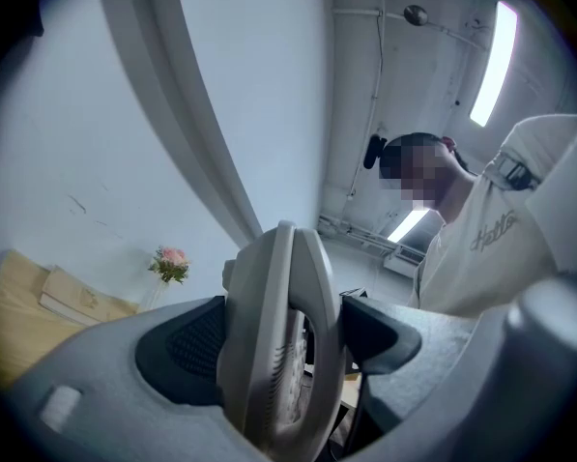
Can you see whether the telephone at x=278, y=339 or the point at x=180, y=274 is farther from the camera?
The point at x=180, y=274

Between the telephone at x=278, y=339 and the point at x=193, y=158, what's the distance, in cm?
About 72.2 cm

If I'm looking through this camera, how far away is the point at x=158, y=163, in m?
About 0.409 m

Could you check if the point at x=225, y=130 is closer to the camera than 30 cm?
No

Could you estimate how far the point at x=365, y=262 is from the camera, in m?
About 3.309 m

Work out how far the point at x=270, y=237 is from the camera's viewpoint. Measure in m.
About 0.091 m

